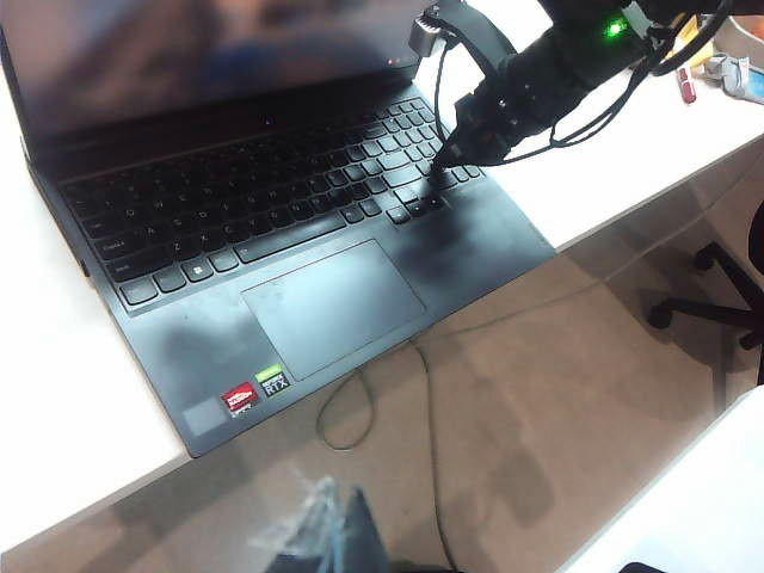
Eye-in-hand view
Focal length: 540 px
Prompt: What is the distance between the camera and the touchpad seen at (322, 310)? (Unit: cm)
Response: About 39.0 centimeters

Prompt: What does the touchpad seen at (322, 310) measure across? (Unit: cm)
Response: About 7.4 centimeters

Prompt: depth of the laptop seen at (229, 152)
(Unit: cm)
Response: About 43.7 centimeters

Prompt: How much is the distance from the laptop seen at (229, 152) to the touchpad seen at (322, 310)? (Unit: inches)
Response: About 6.2 inches

